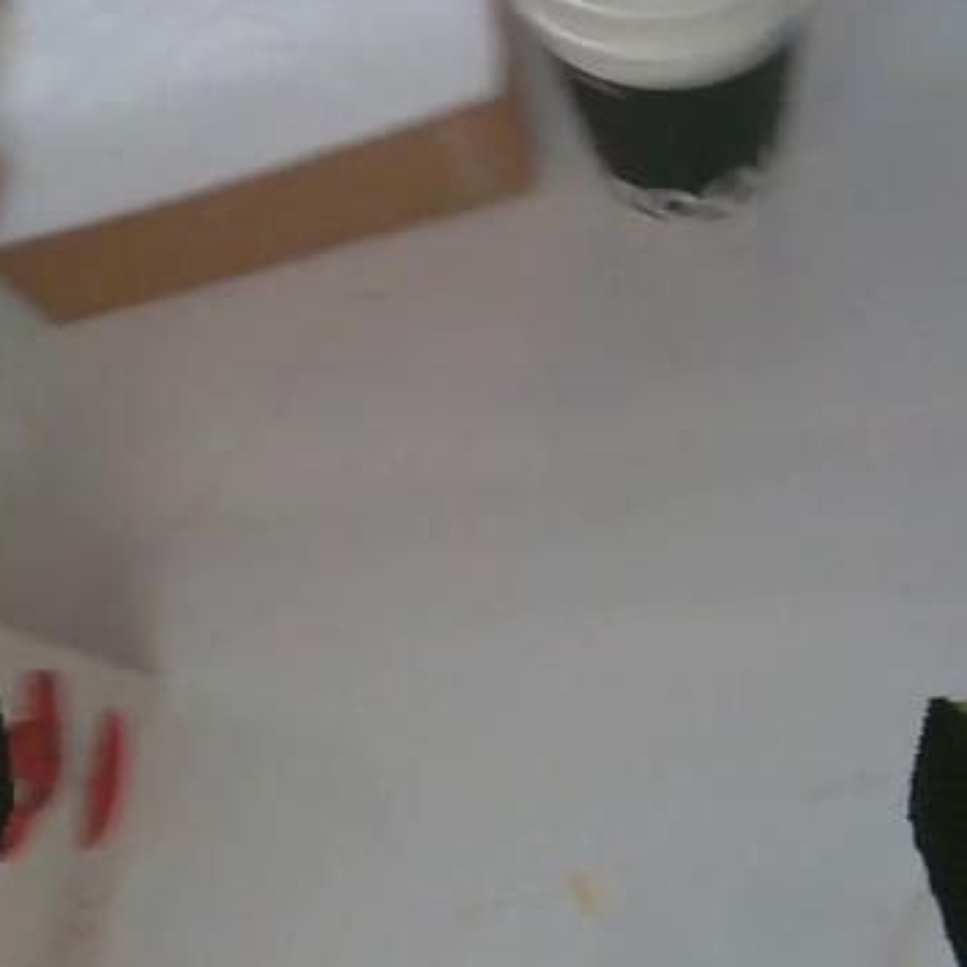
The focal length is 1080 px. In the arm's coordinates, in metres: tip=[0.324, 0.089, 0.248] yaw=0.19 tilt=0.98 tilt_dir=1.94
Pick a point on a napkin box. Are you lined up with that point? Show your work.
Napkin box: at (247, 39)
Spot straight below the gripper: (679, 874)
Offset right in the picture ≈ -0.135 m
Offset up in the picture ≈ 0.295 m
Picture right, in the arm's axes = (cos(yaw), sin(yaw)) = (cos(0.19), sin(0.19)) = (0.982, 0.189)
Picture up, in the arm's axes = (-sin(yaw), cos(yaw)) = (-0.189, 0.982)
Move = offset right × picture right + offset up × picture up = -0.135 × (0.982, 0.189) + 0.295 × (-0.189, 0.982) = (-0.188, 0.264) m
New position = tip + move = (0.324, 0.089) + (-0.188, 0.264) = (0.136, 0.353) m
Distance to move = √((-0.188)² + 0.264²) = 0.324 m
Lined up (within 0.02 m)? 0.324 ≥ 0.02, so no
